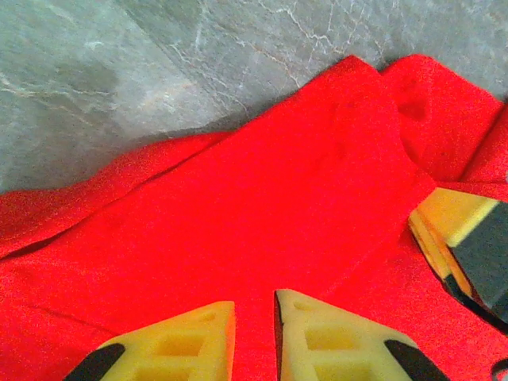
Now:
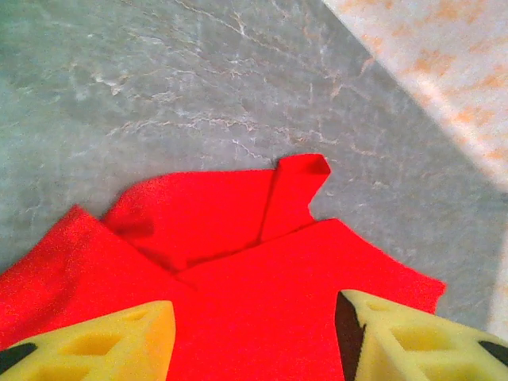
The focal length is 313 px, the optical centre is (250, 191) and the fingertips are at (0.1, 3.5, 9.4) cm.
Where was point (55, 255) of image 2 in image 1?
[324, 105]
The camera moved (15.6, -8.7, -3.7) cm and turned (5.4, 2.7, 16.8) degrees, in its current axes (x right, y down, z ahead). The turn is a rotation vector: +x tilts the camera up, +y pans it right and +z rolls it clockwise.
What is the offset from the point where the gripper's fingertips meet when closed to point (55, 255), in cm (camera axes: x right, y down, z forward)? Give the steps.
Match in image 1: (324, 105)
Lens distortion: small
With the camera's turn undone = (324, 105) rotated by (-5.4, -2.7, -16.8) degrees = (284, 121)
Disparity in x = 284 - 55 = 229 px
Pixels from centre = 284 - 250 = 34 px
Depth = (focal length * move right - pixels from centre * move ahead) / disparity = (313 * 15.6 - 34 * (-3.7)) / 229 = (4882.8 - (-125.8)) / 229 = 5008.6 / 229 = 21.9 cm
Right of the camera ≈ -13.8 cm
Down from the camera ≈ 4.6 cm
Offset = (right, down, depth) - fingertips = (-13.8, 4.6, 21.9) - (0.1, 3.5, 9.4) = (-13.9, 1.1, 12.5) cm
Between the fingers? no
